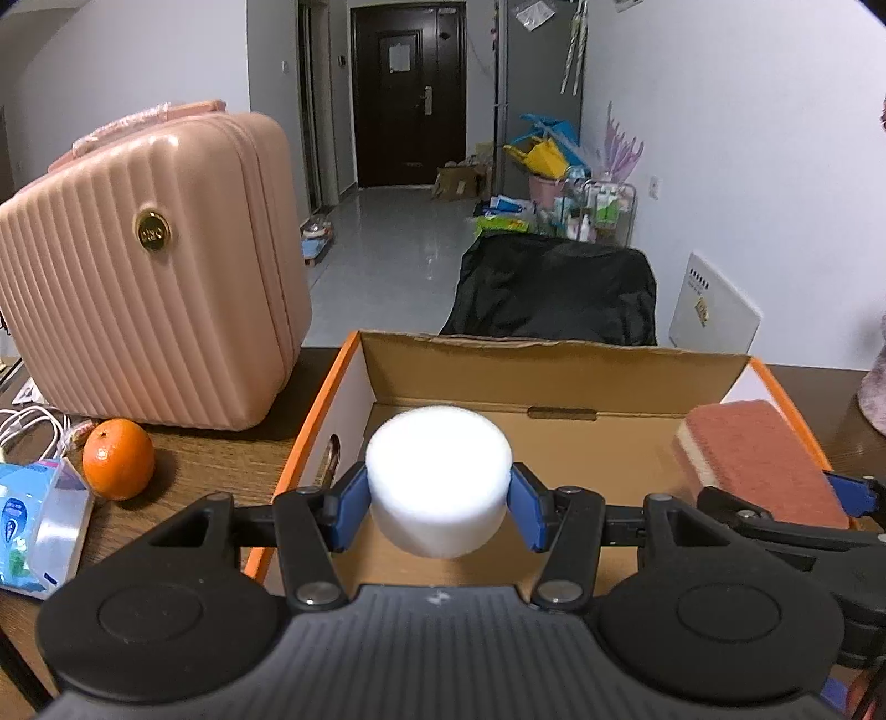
What are the coordinates, in cm, of the white foam puck in a camera-centered frame with axes x right, y down, z forward? -> (-0.1, 3.3, 14.0)
